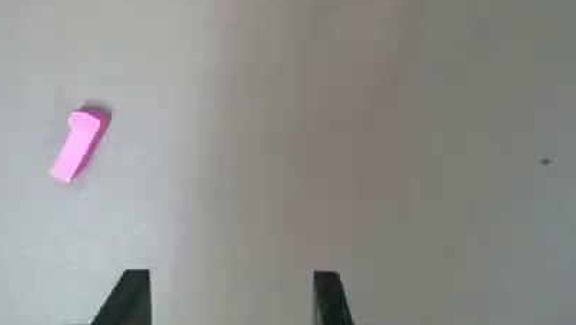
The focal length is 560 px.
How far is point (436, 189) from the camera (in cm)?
28.7
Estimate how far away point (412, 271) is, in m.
0.293
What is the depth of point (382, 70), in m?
0.280
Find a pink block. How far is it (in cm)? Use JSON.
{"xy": [86, 122], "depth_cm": 27.6}
